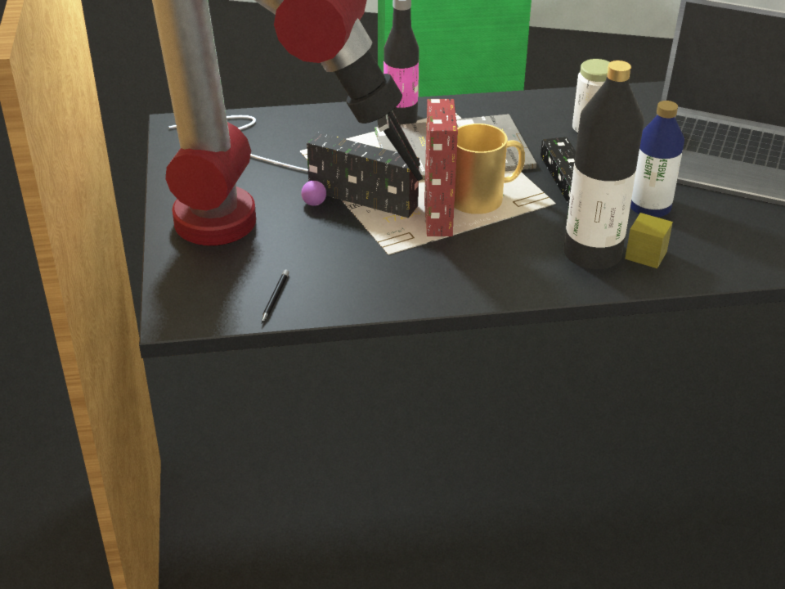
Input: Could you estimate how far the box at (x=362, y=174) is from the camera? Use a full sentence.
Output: From the viewpoint of this photo, the box at (x=362, y=174) is 1.79 metres away.
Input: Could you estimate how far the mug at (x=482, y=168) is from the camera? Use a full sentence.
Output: From the viewpoint of this photo, the mug at (x=482, y=168) is 1.76 metres away.
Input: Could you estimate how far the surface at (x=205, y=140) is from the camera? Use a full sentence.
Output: From the viewpoint of this photo, the surface at (x=205, y=140) is 1.66 metres away.
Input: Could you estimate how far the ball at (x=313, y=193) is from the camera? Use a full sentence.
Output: From the viewpoint of this photo, the ball at (x=313, y=193) is 1.80 metres away.
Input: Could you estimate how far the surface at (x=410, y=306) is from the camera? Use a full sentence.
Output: From the viewpoint of this photo, the surface at (x=410, y=306) is 1.64 metres away.
